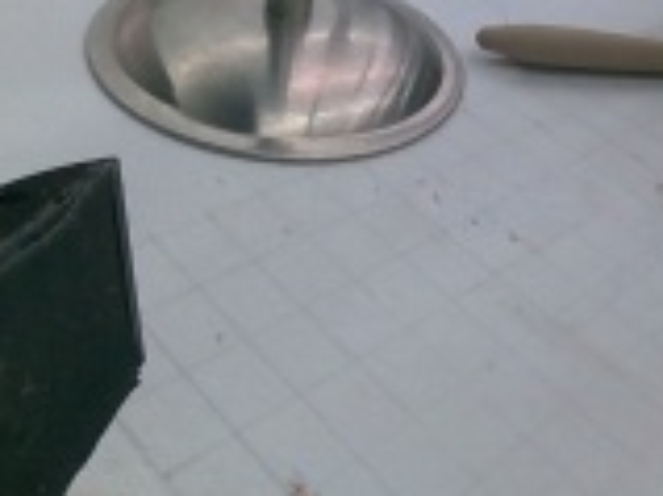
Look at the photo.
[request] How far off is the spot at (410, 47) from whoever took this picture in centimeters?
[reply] 37.9
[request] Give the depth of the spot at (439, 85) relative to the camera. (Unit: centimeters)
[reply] 36.1
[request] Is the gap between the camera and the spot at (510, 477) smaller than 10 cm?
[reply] No
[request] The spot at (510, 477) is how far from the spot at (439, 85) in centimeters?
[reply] 17.7
